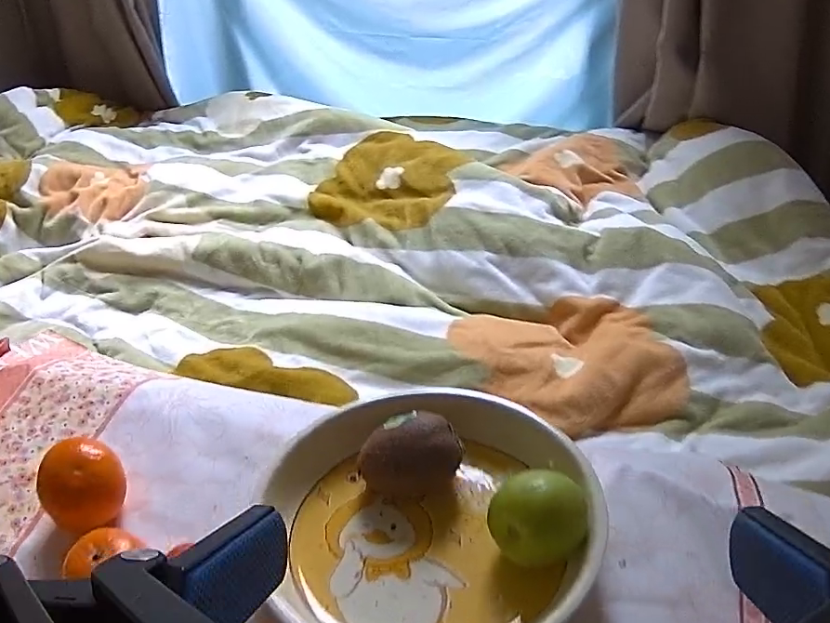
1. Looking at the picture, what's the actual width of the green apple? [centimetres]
5.4 centimeters
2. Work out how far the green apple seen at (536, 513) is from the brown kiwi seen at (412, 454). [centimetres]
8.6 centimeters
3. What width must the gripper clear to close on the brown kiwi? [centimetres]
6.2 centimeters
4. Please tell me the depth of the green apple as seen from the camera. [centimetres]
35.7 centimeters
